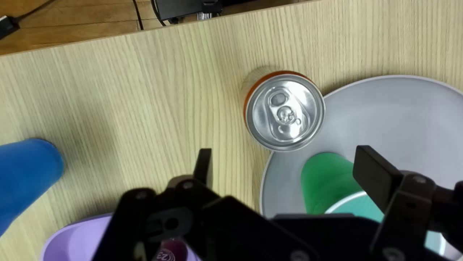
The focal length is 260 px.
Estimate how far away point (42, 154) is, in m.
0.271
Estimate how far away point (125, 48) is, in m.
0.268
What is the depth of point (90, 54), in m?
0.269
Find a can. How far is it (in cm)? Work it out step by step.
Location: (283, 110)
Edges: (243, 108), (325, 108)
Size in pixels = 325 - 243 = 82 px
Real size ≈ 5.5 cm
Distance = focal length * real size / size in pixels = 260 * 5.5 / 82 = 17.4 cm
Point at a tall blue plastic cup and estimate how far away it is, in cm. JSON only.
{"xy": [31, 160], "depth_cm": 25.5}
